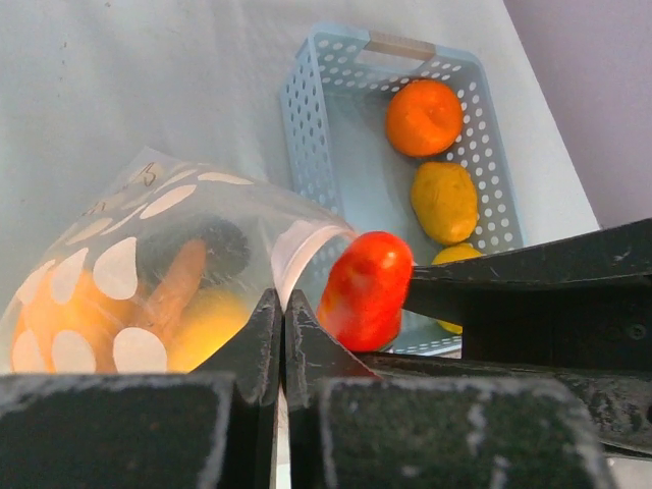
(1) With the gripper camera view in mind, would the yellow lemon at (444, 203) be narrower than 10 centimeters?
Solution: Yep.
(2) With an aperture of 10 centimeters, is the gripper wide enough for the orange fruit at (423, 112)?
Solution: Yep.
(3) To land on the yellow lemon at (444, 203), should the orange fruit at (423, 112) move up or down on screen?
Solution: down
(4) Please say which way the yellow lemon at (444, 203) must be moved horizontally for it to be centred in this photo.
Solution: left
